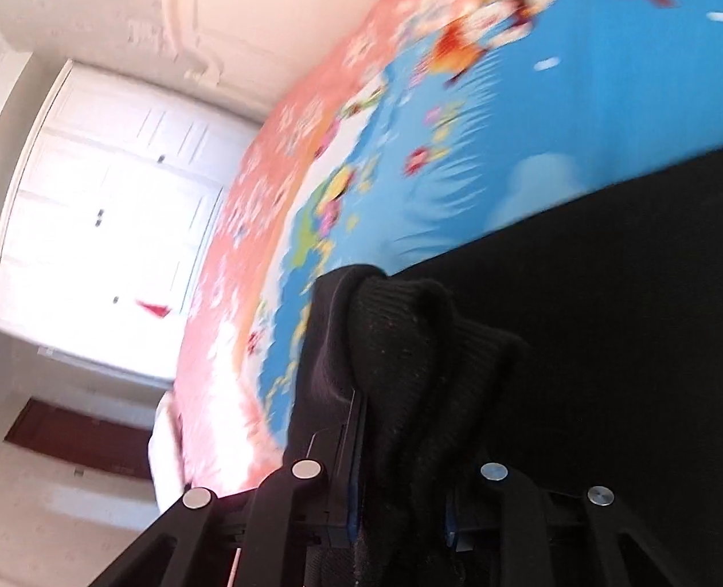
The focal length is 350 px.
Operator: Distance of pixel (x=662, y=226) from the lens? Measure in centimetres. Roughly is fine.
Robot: about 10 centimetres
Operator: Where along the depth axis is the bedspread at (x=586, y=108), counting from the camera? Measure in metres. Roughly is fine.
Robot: about 0.17 metres
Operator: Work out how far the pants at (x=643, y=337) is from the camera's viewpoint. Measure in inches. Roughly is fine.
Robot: about 4 inches
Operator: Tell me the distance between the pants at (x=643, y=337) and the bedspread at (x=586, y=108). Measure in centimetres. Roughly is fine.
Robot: about 15 centimetres
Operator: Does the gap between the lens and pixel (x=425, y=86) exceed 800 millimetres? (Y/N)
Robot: N
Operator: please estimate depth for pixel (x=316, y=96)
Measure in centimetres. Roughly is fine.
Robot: about 88 centimetres
